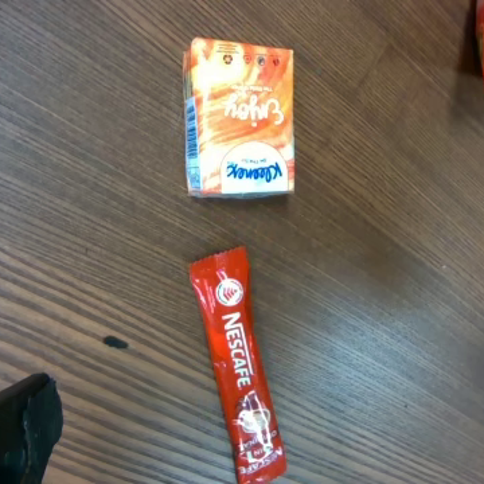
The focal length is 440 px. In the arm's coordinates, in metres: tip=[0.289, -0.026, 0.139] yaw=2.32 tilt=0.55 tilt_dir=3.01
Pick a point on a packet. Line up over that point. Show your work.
Packet: pixel (238, 74)
Spot straight below the gripper: (155, 274)
Gap right in the picture ≈ 0.037 m
Gap up in the picture ≈ 0.101 m
Picture right, in the arm's axes = (cos(yaw), sin(yaw)) = (cos(2.32), sin(2.32)) = (-0.681, 0.732)
Picture up, in the arm's axes = (-sin(yaw), cos(yaw)) = (-0.732, -0.681)
Move = gap right · picture right + gap up · picture up = 0.037 · (-0.681, 0.732) + 0.101 · (-0.732, -0.681) = (-0.099, -0.042) m
Target = tip + move = (0.289, -0.026) + (-0.099, -0.042) = (0.190, -0.068) m
Distance to move = √((-0.099)² + (-0.042)²) = 0.108 m
Already lined up (within 0.02 m)? 0.108 ≥ 0.02, so no
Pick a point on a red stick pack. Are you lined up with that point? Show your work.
Red stick pack: pixel (219, 273)
Spot straight below the gripper: (155, 274)
Gap right in the picture ≈ 0.033 m
Gap up in the picture ≈ 0.000 m
Picture right, in the arm's axes = (cos(yaw), sin(yaw)) = (cos(2.32), sin(2.32)) = (-0.681, 0.732)
Picture up, in the arm's axes = (-sin(yaw), cos(yaw)) = (-0.732, -0.681)
Move = gap right · picture right + gap up · picture up = 0.033 · (-0.681, 0.732) + 0.000 · (-0.732, -0.681) = (-0.022, 0.024) m
Target = tip + move = (0.289, -0.026) + (-0.022, 0.024) = (0.267, -0.002) m
Distance to move = √((-0.022)² + 0.024²) = 0.033 m
Lined up (within 0.02 m)? 0.033 ≥ 0.02, so no
